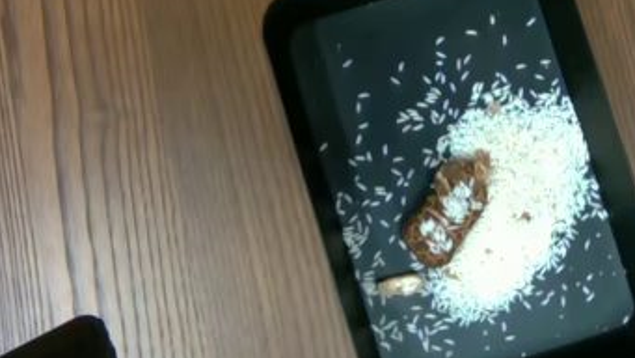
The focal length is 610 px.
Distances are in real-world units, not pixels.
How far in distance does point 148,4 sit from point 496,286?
293mm

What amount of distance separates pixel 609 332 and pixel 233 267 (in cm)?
24.6

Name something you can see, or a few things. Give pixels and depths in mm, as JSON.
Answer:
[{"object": "black tray", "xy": [403, 25], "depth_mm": 389}]

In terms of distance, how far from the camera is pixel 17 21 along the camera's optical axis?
424 millimetres

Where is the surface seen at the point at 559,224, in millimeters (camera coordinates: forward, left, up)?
(375, -156, -30)

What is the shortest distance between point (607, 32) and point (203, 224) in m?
0.294

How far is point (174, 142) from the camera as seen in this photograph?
0.411 meters

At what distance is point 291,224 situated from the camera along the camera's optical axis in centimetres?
40.1

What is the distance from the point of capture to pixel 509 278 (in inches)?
14.88

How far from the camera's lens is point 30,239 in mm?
423

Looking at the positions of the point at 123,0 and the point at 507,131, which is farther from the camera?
the point at 123,0

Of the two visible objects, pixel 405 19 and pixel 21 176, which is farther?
pixel 21 176

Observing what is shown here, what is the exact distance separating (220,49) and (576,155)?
0.797 feet

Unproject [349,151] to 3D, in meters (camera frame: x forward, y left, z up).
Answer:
(0.394, -0.022, 0.018)

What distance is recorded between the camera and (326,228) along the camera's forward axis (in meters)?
0.392

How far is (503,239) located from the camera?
14.70 inches

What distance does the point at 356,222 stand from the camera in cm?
39.4
